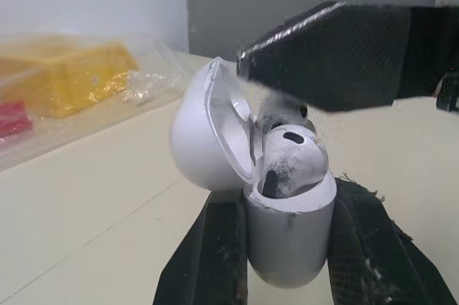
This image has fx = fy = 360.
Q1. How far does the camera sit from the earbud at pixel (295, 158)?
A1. Estimated at 7.5 centimetres.

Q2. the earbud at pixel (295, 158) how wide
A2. 1.3 centimetres wide.

